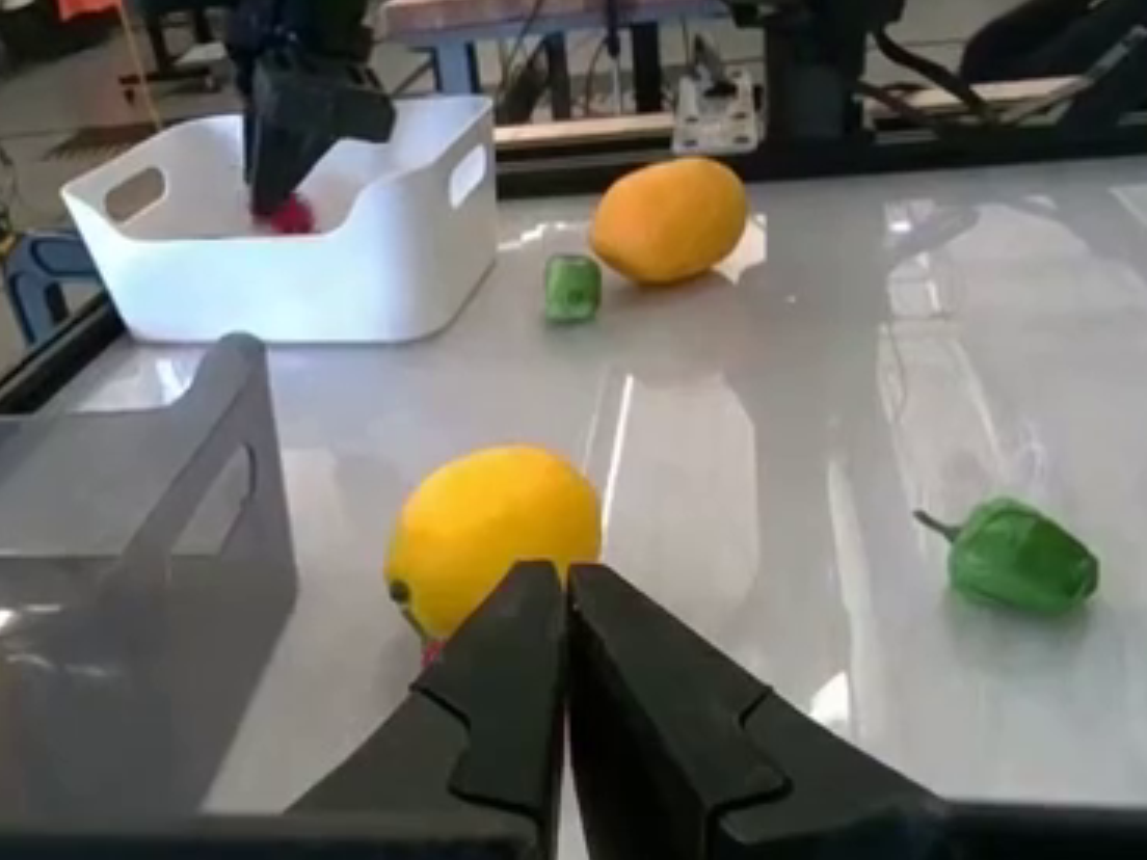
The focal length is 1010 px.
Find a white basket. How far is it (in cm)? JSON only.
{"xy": [369, 278], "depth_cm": 45.3}
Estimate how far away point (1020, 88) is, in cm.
60.1
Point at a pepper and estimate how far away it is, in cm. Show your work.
Location: (1020, 565)
Endpoints: (996, 602), (1014, 500)
Size in pixels = sqrt((1014 - 996)^2 + (602 - 500)^2) = 104 px
Real size ≈ 2.7 cm
Distance from the camera = focal length * real size / size in pixels = 1010 * 2.7 / 104 = 26.2 cm
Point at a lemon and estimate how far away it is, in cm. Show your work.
Location: (503, 509)
Endpoints: (387, 582), (585, 477)
Size in pixels = sqrt((585 - 387)^2 + (582 - 477)^2) = 224 px
Real size ≈ 6.3 cm
Distance from the camera = focal length * real size / size in pixels = 1010 * 6.3 / 224 = 28.4 cm
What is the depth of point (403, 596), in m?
0.272
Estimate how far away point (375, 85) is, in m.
0.431
